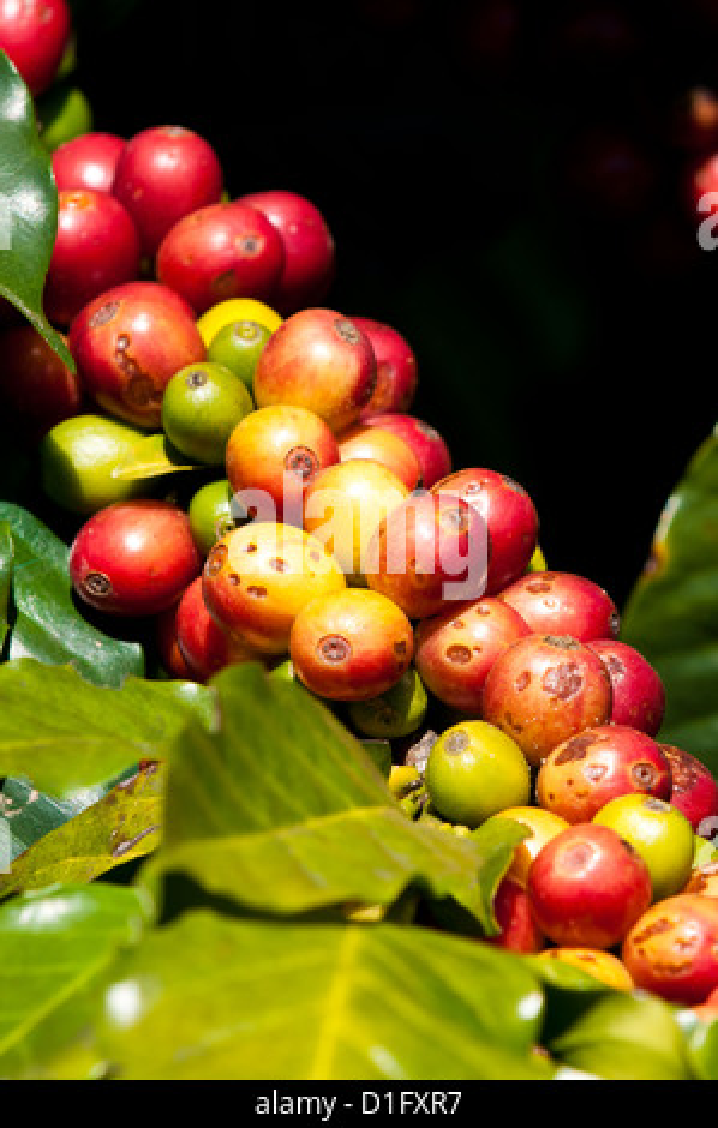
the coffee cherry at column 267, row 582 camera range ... 0.214 meters
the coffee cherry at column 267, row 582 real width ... 0.014 meters
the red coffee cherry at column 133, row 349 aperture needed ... 0.016 meters
